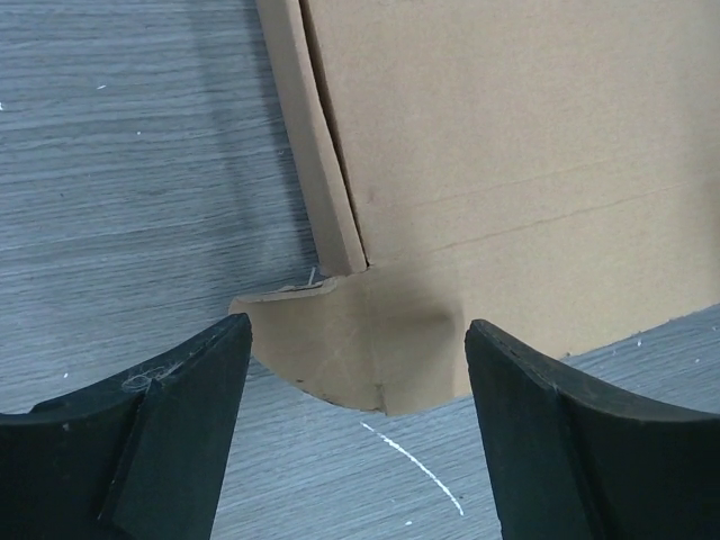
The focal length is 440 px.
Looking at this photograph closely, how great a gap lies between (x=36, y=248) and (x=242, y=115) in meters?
0.099

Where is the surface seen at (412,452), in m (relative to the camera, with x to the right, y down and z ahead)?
(0.026, 0.091, 0.221)

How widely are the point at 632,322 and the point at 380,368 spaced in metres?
0.109

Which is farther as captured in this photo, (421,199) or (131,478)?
(421,199)

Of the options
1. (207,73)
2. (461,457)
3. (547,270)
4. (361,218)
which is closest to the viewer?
(361,218)

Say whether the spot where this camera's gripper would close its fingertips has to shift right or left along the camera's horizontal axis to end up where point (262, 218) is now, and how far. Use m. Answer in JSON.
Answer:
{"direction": "left", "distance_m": 0.041}

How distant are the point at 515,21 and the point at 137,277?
0.578 ft

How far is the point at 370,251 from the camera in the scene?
14.5cm

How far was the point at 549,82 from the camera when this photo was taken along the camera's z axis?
159 millimetres

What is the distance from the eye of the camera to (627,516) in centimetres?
6.4

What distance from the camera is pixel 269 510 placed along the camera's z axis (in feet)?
0.665

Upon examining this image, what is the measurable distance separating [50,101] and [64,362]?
0.341 feet

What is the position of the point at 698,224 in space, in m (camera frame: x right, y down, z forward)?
(0.142, -0.020, 0.183)

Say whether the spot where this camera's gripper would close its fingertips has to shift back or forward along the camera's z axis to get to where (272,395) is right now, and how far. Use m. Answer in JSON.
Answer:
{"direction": "forward", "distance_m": 0.051}

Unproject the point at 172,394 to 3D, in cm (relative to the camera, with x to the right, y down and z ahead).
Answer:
(-3.9, 2.5, 9.0)

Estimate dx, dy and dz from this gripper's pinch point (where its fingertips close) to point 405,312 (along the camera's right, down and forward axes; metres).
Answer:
(0.017, -0.003, 0.000)

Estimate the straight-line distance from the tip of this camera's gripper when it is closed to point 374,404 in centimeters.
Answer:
3.0

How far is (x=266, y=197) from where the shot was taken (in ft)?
0.643

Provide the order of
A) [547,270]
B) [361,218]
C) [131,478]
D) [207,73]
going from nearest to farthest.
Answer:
[131,478], [361,218], [547,270], [207,73]

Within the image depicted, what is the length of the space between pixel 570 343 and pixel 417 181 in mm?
89

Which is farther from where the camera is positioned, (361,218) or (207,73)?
(207,73)

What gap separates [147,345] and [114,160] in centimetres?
7.8

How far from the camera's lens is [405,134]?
0.146 meters

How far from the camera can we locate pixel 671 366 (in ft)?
0.878

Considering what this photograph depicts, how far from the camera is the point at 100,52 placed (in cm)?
17.5

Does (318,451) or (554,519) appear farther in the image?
(318,451)

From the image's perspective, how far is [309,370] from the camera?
0.149 metres
